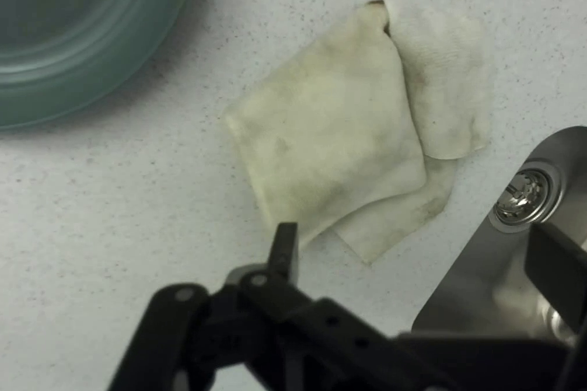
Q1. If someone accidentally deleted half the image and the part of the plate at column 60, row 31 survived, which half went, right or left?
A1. Right

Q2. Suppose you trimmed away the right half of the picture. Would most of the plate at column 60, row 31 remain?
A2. Yes

